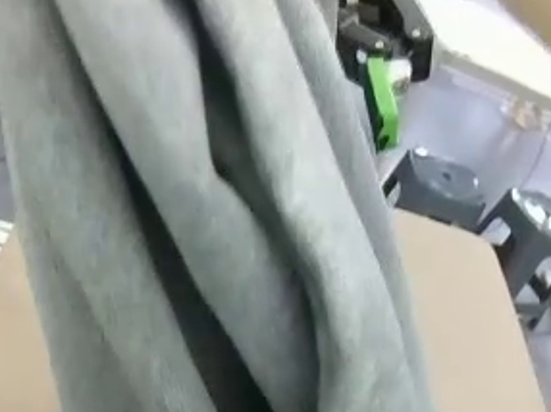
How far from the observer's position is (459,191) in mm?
2138

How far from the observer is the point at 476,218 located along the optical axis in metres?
2.164

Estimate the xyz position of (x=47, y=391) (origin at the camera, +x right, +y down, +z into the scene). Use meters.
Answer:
(-0.180, 0.144, 0.517)

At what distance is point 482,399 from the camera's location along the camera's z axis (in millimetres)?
685

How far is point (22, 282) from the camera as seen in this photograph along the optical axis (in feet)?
1.974

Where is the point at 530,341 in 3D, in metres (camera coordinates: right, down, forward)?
(0.922, 0.470, 2.367)

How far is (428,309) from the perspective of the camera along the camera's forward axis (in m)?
0.780

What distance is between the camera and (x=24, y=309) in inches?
22.76

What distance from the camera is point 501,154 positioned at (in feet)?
11.955

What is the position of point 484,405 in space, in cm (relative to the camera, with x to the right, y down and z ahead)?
(21.8, 20.2, 67.9)

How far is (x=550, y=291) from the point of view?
2346 millimetres

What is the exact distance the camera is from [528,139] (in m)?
4.006
